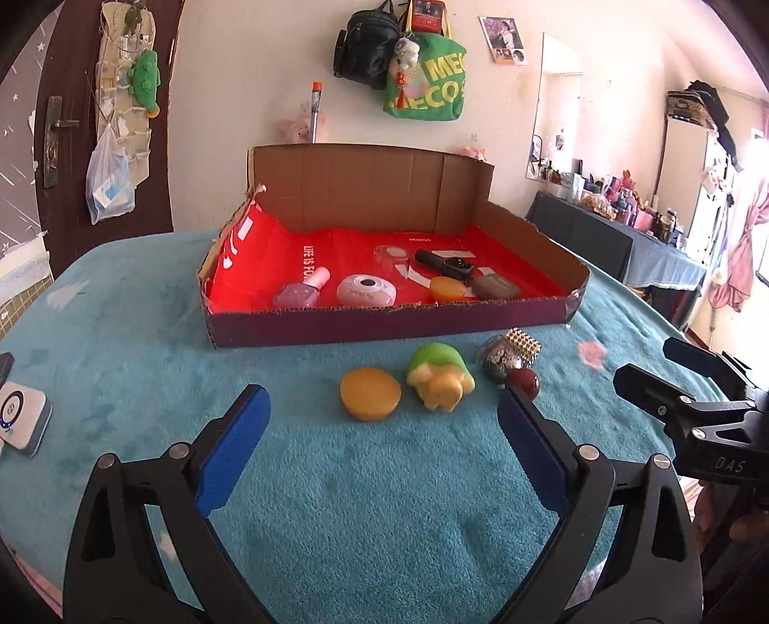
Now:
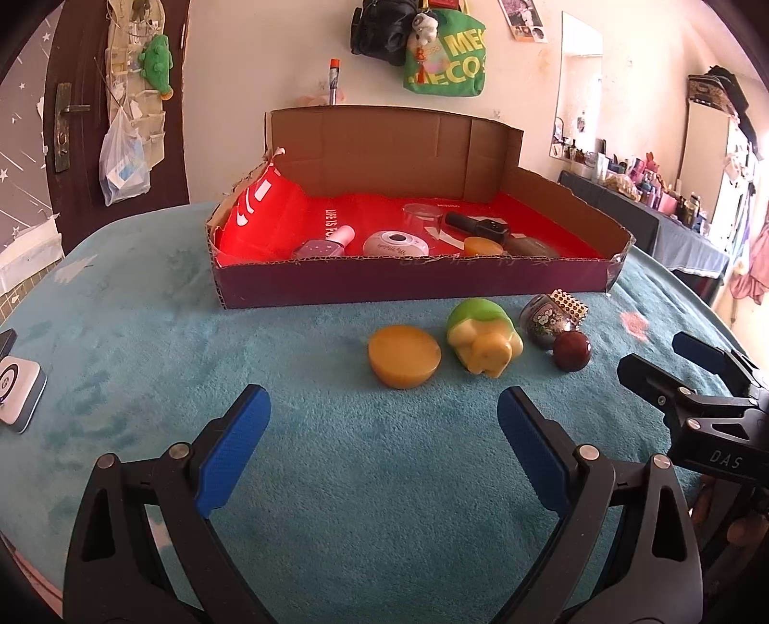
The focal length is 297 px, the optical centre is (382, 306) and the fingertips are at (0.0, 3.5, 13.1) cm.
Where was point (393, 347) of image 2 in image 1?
[361, 386]
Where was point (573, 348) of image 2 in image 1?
[523, 383]
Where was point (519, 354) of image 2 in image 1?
[471, 391]
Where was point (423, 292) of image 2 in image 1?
[389, 334]
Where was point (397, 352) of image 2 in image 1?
[364, 391]
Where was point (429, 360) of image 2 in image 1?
[391, 398]
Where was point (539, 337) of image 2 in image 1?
[492, 373]
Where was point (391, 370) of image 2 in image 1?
[360, 406]
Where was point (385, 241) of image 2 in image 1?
[356, 286]
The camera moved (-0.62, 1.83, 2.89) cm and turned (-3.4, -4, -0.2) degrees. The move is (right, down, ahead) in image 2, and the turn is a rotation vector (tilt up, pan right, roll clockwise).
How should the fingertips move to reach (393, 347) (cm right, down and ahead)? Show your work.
Match in image 1: (361, 386)
Lens distortion: too large to triangulate
Depth ~ 15.0 cm
Right of the camera = (x - centre x) * depth / focal length = (393 - 382) * 15.0 / 297 = 0.6 cm
Down from the camera = (y - centre y) * depth / focal length = (347 - 306) * 15.0 / 297 = 2.1 cm
Offset = (right, down, depth) - fingertips = (0.6, 2.1, 15.0) - (0.0, 3.5, 13.1) = (0.6, -1.4, 1.9) cm
Between the fingers? no
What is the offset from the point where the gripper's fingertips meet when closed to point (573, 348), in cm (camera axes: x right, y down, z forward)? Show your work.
Match in image 1: (523, 383)
Lens distortion: too large to triangulate
Depth ~ 15.2 cm
Right of the camera ~ 11.6 cm
Down from the camera ~ 2.6 cm
Offset = (right, down, depth) - fingertips = (11.6, 2.6, 15.2) - (0.0, 3.5, 13.1) = (11.6, -0.9, 2.1) cm
Between the fingers? no
